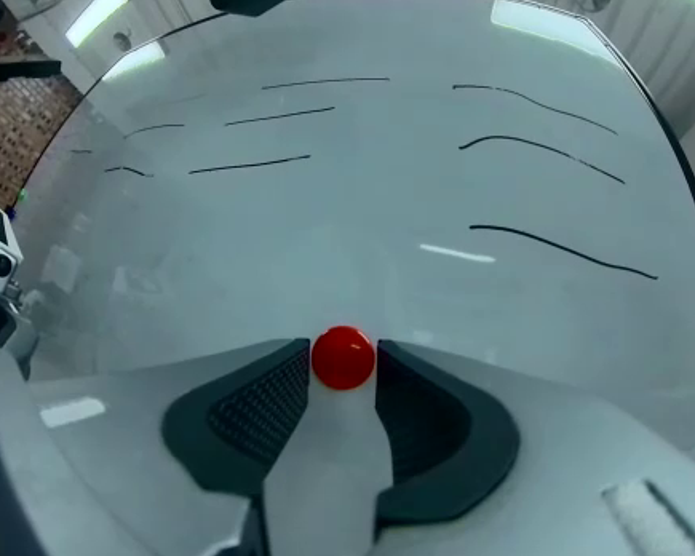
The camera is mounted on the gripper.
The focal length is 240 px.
Input: Quick sanity check: the spot at pixel (173,122) more than 0.4 m out from the camera?
Output: no
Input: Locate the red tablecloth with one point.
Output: no red tablecloth visible
Input: Please tell me the depth of the whiteboard near (385,184) as seen from the camera. Give it in meters.
Output: 0.137 m
Input: Estimate the camera's range to the round red magnet. Give it in meters.
Output: 0.109 m
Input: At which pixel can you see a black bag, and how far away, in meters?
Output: not visible
